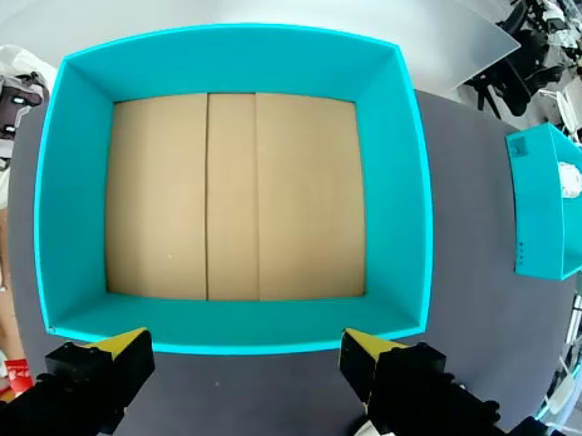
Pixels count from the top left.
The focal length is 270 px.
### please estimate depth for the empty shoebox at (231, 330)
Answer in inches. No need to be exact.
About 9 inches

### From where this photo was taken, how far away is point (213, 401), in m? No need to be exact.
About 0.31 meters

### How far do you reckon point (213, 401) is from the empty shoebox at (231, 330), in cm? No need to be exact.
About 20 centimeters

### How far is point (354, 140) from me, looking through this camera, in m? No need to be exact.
About 0.36 meters

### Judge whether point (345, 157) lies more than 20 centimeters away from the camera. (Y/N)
Y

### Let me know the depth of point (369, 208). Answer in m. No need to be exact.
About 0.34 meters

